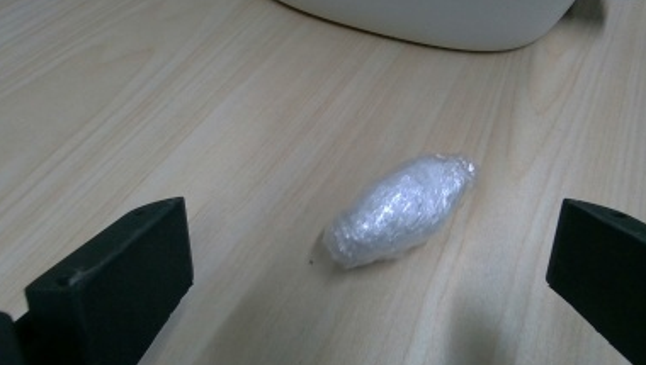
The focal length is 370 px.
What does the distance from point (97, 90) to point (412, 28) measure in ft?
0.46

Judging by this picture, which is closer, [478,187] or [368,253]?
[368,253]

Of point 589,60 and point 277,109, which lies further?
point 589,60

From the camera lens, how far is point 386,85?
16.4 cm

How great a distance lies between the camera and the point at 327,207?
0.427 ft

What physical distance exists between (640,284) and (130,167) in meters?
0.15

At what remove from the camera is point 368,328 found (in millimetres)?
109

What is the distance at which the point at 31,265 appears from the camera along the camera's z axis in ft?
0.39

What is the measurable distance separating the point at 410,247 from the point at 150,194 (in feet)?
0.30

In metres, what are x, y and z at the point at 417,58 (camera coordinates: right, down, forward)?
(0.045, -0.059, 0.174)

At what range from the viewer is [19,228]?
0.12 meters

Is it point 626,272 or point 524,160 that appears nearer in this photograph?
point 626,272

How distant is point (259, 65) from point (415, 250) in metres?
0.11

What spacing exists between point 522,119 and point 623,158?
0.136 ft

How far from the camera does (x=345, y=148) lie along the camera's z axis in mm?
144

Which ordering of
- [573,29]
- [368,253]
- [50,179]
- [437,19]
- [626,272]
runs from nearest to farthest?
1. [626,272]
2. [368,253]
3. [50,179]
4. [437,19]
5. [573,29]

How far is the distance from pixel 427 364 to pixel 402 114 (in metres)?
0.10

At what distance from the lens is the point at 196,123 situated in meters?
0.15

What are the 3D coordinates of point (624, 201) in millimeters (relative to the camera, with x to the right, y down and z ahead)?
(114, 7, 134)

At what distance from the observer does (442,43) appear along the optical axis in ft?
0.57

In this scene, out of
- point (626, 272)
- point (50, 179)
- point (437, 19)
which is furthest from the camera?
point (437, 19)

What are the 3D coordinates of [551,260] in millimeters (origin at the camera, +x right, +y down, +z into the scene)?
(54, 18, 84)

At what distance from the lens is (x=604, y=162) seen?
14.3cm
